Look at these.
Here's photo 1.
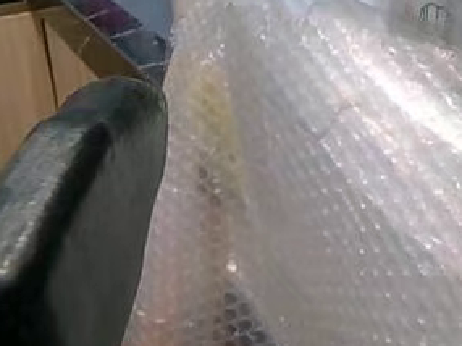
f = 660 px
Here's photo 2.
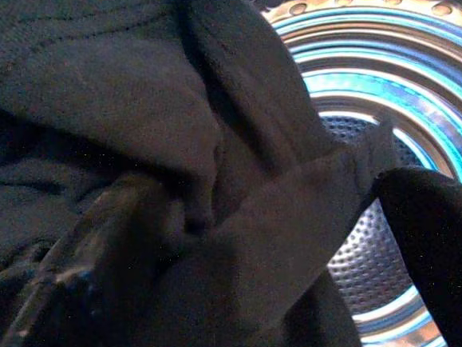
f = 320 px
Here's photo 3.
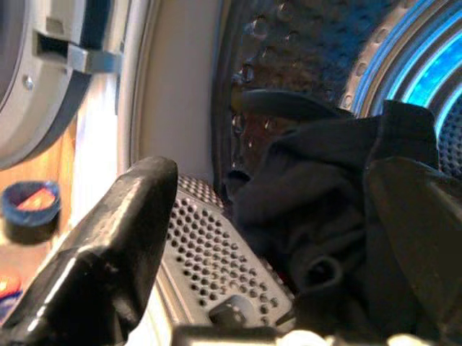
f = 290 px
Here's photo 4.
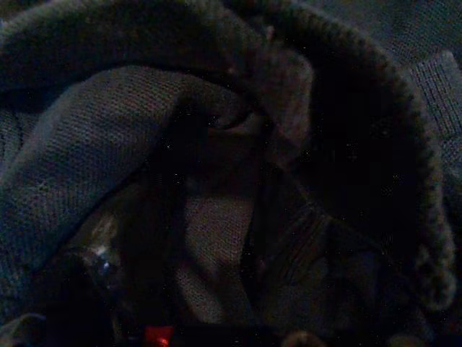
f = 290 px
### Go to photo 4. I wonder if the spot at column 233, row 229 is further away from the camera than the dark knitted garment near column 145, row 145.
yes

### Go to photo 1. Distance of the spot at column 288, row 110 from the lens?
25.5 centimeters

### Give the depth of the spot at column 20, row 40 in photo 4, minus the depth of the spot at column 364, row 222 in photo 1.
-17.0 centimeters

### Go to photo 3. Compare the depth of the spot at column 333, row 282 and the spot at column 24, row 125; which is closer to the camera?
the spot at column 333, row 282

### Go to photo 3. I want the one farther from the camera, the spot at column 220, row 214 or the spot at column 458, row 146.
the spot at column 458, row 146

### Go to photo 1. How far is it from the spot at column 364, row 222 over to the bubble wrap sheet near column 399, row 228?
1.9 centimeters

